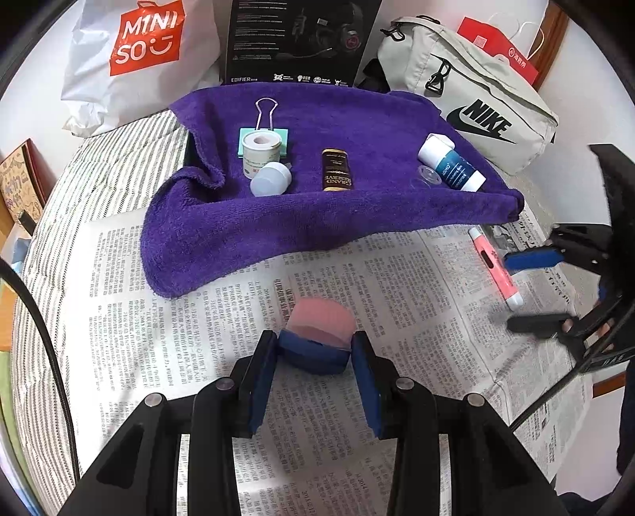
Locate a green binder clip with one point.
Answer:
(283, 141)

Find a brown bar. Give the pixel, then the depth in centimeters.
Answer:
[334, 169], 17.9 centimeters

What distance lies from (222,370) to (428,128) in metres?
0.381

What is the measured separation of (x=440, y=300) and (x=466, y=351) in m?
0.042

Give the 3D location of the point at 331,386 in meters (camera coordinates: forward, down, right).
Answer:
(0.116, 0.057, 0.009)

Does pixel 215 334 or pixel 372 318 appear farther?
pixel 372 318

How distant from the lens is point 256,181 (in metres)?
0.148

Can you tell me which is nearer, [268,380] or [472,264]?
[268,380]

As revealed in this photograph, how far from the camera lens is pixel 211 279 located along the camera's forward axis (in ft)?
0.435

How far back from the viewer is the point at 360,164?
8.13 inches

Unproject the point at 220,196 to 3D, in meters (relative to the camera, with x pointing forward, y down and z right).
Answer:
(0.151, -0.054, -0.064)

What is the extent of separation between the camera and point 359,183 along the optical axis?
0.192 m

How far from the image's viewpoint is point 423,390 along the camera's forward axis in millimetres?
72

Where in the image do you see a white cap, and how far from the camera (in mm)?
[514,301], 164 mm

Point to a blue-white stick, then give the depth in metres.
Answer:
(453, 167), 0.203 metres

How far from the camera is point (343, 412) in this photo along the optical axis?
0.110m

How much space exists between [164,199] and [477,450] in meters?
0.176

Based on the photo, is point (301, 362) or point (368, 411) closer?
point (368, 411)

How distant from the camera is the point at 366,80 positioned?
341 mm

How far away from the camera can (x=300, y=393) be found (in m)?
0.112

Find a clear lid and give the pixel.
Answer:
(429,176)

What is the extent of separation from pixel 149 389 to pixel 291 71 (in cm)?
41.5
